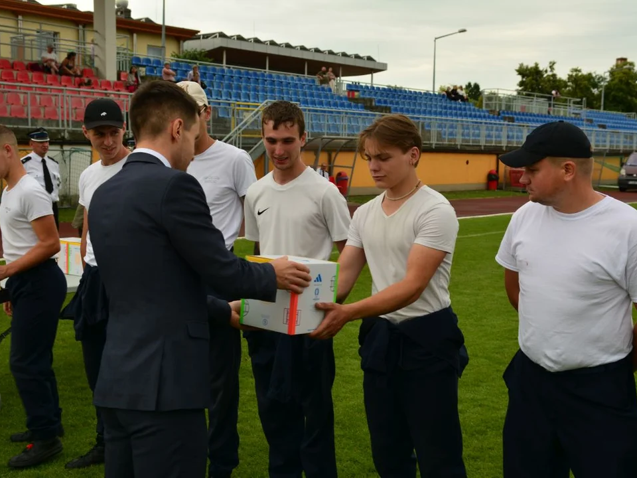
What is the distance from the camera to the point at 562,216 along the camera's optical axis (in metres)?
2.75

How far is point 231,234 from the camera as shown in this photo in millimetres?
4288

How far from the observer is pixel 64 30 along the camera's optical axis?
103ft

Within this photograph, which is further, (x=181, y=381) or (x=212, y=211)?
(x=212, y=211)

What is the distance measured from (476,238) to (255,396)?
1042 cm

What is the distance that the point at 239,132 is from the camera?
64.9ft

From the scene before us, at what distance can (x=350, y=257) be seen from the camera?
3.51 metres

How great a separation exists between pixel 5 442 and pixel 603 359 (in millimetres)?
4025

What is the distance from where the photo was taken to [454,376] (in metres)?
3.16

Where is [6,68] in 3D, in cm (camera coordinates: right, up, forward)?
(-980, 536, 2131)

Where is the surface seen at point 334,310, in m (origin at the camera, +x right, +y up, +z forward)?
(0.07, -0.33, 3.12)

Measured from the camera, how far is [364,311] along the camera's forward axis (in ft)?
10.2

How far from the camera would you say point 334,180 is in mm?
23060

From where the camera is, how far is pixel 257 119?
2120cm

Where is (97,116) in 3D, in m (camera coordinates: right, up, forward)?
(-1.33, 0.74, 4.08)

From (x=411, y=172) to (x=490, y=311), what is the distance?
5660 mm

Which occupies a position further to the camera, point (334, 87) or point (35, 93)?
point (334, 87)

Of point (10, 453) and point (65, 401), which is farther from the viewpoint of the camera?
point (65, 401)

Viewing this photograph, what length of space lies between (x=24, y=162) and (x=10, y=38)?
14.4 m

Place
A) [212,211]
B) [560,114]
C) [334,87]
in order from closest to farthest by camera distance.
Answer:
[212,211] → [334,87] → [560,114]

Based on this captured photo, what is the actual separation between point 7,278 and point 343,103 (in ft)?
91.0

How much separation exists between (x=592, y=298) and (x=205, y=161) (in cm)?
249

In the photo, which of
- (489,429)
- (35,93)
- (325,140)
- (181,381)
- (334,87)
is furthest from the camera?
(334,87)
